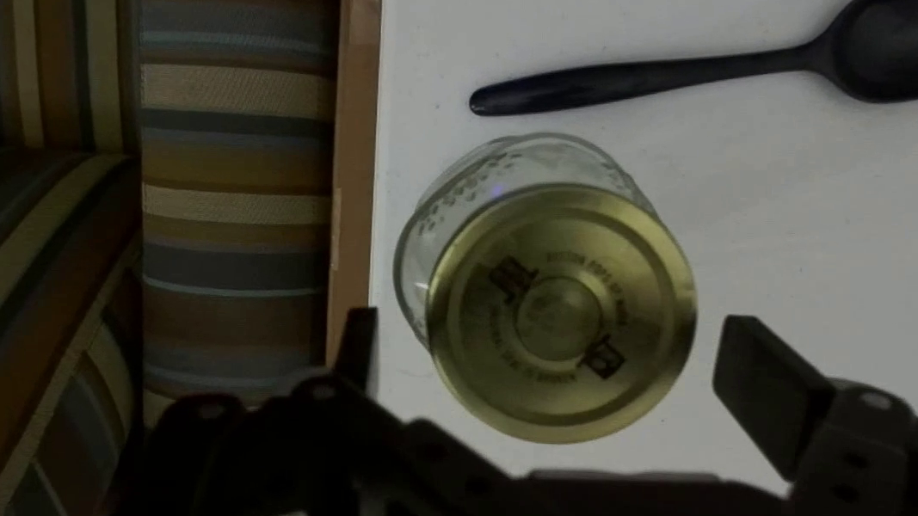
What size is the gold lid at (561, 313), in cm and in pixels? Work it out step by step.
Real size: about 6.6 cm
Endpoints: (427, 313), (694, 313)
Size in the image = 694 - 427 = 267 px
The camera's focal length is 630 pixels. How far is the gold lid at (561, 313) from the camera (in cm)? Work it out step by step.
Depth = focal length * real size / size in the image = 630 * 6.6 / 267 = 15.6 cm
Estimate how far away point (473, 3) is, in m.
0.302
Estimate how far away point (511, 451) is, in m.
0.351
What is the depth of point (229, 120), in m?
0.362
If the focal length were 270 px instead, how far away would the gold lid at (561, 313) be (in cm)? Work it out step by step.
Depth = focal length * real size / size in the image = 270 * 6.6 / 267 = 6.7 cm
